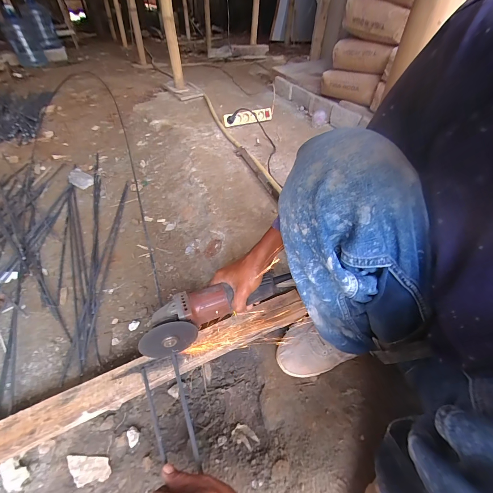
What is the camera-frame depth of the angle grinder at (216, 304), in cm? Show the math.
Opposite edges: (146, 356), (287, 273)
Actual size parallel to the image plane ≈ 32.5 cm
Size in pixels = √((287 - 146)² + (356 - 273)²) = 164 px
Focal length ≈ 270 px
Depth = focal length · actual size / size in pixels = 270 · 32.5 / 164 = 53.5 cm
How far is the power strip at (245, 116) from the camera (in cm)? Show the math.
Opposite edges: (223, 121), (272, 113)
Actual size parallel to the image plane ≈ 25.8 cm
Size in pixels = √((272 - 223)² + (121 - 113)²) = 50 px
Depth = focal length · actual size / size in pixels = 270 · 25.8 / 50 = 139.3 cm
